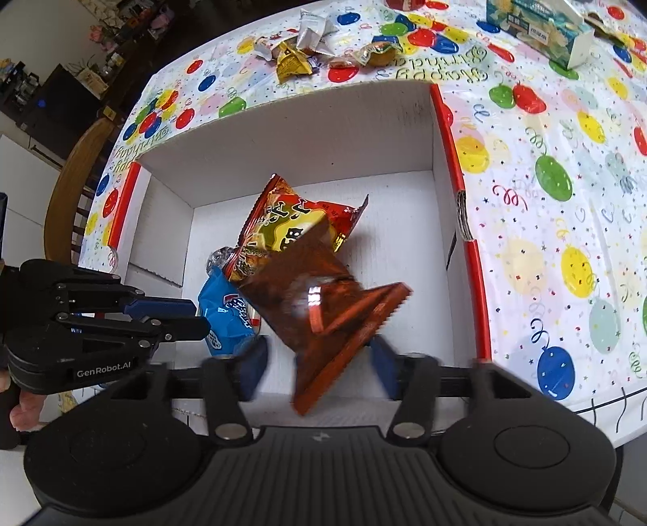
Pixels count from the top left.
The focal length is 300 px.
Which of these two is further from the camera: pixel column 352, row 73, the brown foil bag @ column 318, row 311?
pixel column 352, row 73

Compute the depth of the balloon-print birthday cloth @ column 553, row 174 in camera coordinates.
around 22.7 cm

What's the distance from my viewpoint to pixel column 506, row 231?
around 23.2 cm

Where along the depth axis is pixel column 551, row 386, counting from the camera?
around 18.3 cm

How far do you reckon the balloon-print birthday cloth @ column 553, row 174 is from the brown foil bag @ column 318, row 311?
around 27.8 cm

